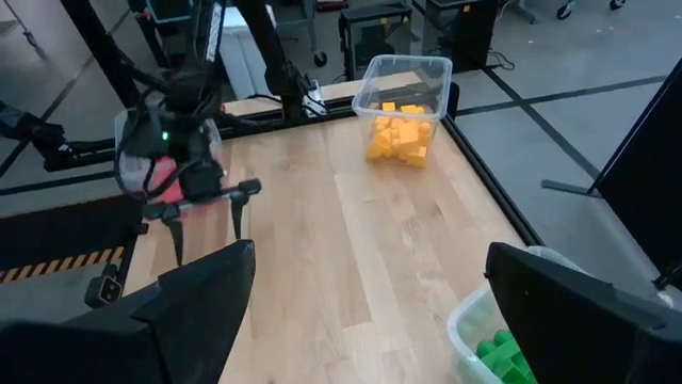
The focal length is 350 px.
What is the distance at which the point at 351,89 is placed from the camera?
3.341ft

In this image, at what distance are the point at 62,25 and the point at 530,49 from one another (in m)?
5.121

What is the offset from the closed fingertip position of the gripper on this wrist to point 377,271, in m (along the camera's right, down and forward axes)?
(0.051, 0.117, 0.490)

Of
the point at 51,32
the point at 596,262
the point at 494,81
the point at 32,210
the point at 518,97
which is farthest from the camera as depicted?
the point at 51,32

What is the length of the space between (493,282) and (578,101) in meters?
2.828

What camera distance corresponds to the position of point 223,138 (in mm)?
903

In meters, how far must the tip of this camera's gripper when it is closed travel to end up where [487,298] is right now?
0.349

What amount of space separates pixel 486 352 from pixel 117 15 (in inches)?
185.34

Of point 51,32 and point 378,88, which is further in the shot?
point 51,32

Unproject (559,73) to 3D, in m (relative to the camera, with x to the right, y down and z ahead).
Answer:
(1.686, -0.934, 2.644)

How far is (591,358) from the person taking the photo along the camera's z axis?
6.8cm

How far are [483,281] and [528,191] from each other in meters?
1.461

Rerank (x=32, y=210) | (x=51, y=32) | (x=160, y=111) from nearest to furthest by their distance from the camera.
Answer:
(x=160, y=111) < (x=32, y=210) < (x=51, y=32)

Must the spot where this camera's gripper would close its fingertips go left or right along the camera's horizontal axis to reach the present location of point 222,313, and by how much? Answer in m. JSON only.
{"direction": "left", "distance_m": 0.040}

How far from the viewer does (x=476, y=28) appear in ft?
8.461

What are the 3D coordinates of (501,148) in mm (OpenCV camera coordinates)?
(960, -271, 2074)

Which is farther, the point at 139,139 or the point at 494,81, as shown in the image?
the point at 494,81

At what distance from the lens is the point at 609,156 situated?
76.81 inches

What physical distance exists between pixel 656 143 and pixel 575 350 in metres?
1.790

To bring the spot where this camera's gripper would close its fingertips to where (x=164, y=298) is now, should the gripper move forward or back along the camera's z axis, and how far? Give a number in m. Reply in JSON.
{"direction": "back", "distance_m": 0.044}

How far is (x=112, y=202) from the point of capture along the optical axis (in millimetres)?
1999

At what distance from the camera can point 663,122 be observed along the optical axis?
1331 millimetres

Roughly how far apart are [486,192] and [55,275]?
199.2 cm

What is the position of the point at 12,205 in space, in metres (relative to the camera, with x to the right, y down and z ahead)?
(-2.009, 0.071, 2.072)

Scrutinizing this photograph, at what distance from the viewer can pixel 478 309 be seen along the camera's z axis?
40.7cm

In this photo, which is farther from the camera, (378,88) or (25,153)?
(25,153)

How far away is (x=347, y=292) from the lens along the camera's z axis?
0.576 m
